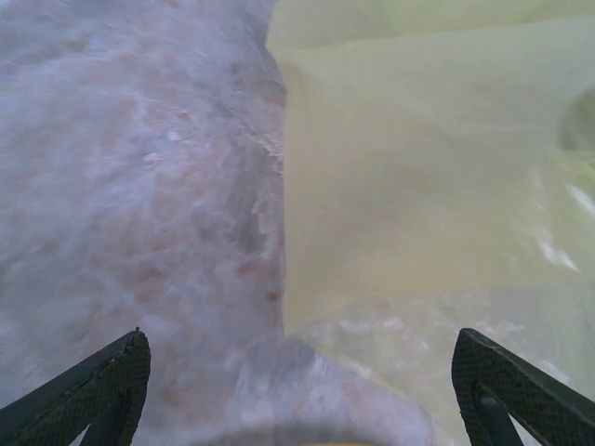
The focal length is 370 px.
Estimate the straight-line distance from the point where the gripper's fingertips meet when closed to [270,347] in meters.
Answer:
0.063

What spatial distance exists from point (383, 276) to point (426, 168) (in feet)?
0.239

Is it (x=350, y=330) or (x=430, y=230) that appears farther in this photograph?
(x=430, y=230)

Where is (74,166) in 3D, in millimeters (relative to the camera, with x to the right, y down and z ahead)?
(-94, -25, 154)

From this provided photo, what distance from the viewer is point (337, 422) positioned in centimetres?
15.3

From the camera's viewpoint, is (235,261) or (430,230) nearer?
(235,261)

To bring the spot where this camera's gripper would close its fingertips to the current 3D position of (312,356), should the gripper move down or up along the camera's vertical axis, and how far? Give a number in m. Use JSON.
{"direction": "down", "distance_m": 0.025}

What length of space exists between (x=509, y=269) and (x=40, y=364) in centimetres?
23.1

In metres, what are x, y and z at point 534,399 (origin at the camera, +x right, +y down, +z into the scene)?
(0.042, 0.031, 0.064)

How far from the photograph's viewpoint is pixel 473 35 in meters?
0.266

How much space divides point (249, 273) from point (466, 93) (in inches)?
7.58

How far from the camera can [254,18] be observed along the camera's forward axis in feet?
0.703

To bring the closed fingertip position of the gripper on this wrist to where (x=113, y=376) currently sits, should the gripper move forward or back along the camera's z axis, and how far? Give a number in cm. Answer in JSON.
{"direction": "back", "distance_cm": 1.7}

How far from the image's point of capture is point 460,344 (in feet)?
0.300

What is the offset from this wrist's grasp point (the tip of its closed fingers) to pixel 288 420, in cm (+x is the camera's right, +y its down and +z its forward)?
(-0.4, 4.7, 5.2)

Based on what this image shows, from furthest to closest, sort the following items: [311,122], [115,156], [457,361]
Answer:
[311,122], [115,156], [457,361]

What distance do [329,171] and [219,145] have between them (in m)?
0.058

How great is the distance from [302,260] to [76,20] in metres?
0.161

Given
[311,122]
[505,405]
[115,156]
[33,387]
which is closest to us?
[505,405]

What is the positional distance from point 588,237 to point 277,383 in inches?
8.65

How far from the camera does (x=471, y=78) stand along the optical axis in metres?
0.251

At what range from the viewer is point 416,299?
0.607 ft

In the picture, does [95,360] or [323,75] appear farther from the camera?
[323,75]

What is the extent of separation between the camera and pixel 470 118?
0.775 feet

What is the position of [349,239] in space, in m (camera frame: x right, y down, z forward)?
(0.027, 0.007, 0.184)

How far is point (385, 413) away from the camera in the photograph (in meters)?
0.161

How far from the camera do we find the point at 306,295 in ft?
0.548
